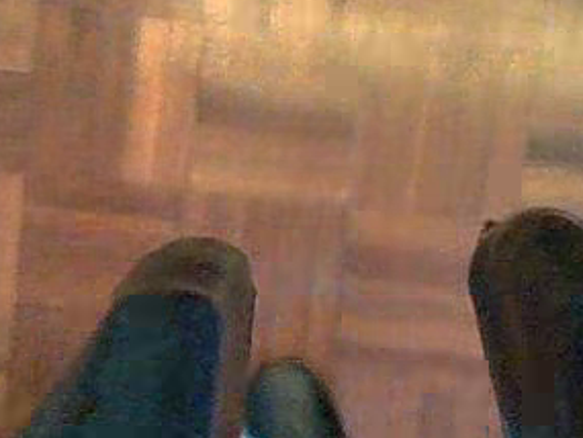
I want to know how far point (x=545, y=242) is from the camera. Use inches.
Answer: Around 3.3 in
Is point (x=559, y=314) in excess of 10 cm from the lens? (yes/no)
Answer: No
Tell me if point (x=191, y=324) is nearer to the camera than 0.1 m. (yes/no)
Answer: Yes
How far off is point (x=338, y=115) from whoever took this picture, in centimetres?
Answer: Around 64.8 cm
